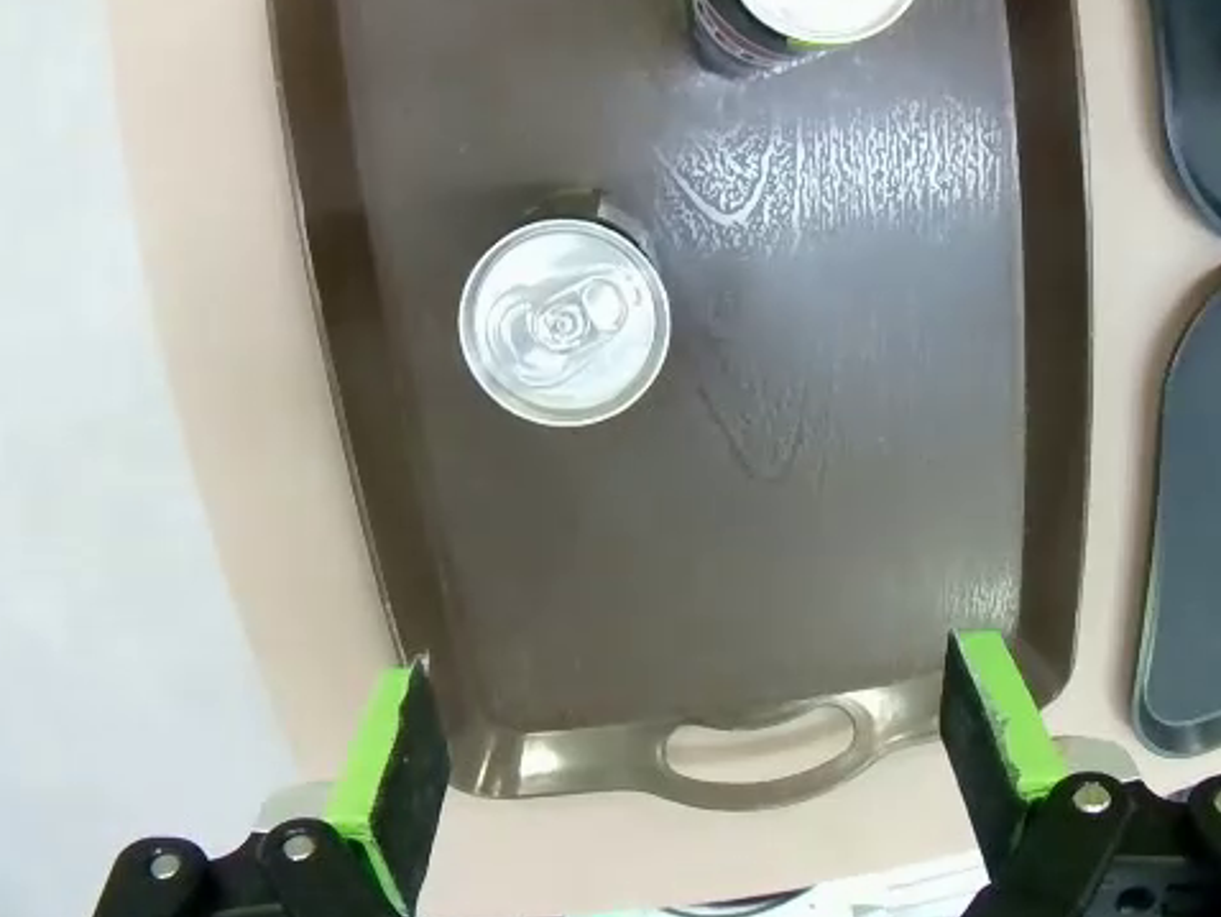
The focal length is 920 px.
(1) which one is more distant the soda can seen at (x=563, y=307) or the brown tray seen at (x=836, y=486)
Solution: the brown tray
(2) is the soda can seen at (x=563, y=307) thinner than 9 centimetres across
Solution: yes
